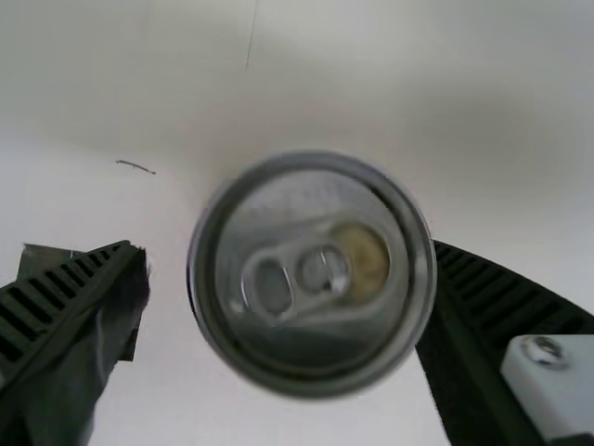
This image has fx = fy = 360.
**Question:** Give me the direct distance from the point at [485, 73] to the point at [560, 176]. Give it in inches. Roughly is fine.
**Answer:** Roughly 4 inches.

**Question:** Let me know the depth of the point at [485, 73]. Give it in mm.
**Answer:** Approximately 259 millimetres.

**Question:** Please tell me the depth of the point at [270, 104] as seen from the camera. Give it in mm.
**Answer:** Its depth is about 231 millimetres.

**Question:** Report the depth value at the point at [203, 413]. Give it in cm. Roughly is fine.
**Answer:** The depth is 22 centimetres.

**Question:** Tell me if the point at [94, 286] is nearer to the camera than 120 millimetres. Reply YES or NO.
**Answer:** YES

